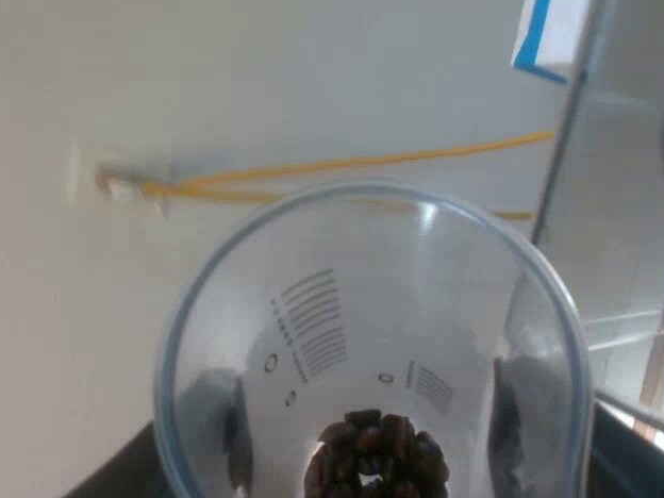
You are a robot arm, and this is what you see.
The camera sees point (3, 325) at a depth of 30 in.
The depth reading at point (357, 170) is 35 in.
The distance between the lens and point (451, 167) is 35 in.
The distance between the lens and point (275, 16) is 32 in.
